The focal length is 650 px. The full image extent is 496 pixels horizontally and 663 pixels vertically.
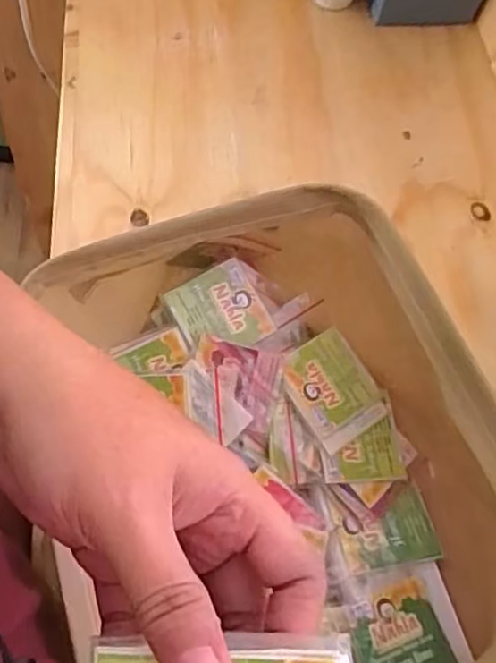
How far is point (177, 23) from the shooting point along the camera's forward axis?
0.73m

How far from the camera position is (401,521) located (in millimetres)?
516

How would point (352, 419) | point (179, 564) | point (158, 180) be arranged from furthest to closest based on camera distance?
point (158, 180)
point (352, 419)
point (179, 564)

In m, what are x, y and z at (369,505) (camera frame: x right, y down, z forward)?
(0.085, 0.124, 0.510)

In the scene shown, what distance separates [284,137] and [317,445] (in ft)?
1.13

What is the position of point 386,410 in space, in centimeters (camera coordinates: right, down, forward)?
(10.3, 5.8, 53.2)

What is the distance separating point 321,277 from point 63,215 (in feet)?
0.87

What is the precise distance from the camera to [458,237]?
0.66 m

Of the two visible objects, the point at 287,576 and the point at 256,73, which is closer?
the point at 287,576

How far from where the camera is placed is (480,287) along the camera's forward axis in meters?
0.64

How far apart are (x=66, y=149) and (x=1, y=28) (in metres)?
0.39

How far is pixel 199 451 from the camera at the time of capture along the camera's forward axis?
0.20m

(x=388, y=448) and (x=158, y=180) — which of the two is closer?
(x=388, y=448)

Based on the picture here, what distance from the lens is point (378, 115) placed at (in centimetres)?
70.3

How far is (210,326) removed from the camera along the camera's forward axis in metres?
0.50

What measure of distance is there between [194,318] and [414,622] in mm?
250

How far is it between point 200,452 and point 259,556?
1.38 inches

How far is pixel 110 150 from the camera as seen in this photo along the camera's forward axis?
0.65m

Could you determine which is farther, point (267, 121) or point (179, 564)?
point (267, 121)

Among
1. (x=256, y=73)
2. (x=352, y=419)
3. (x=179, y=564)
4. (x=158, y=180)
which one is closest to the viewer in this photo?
(x=179, y=564)

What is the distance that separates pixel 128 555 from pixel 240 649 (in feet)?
0.13

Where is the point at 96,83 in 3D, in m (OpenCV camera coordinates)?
(-0.167, -0.274, 0.684)

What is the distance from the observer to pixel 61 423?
18.7 centimetres
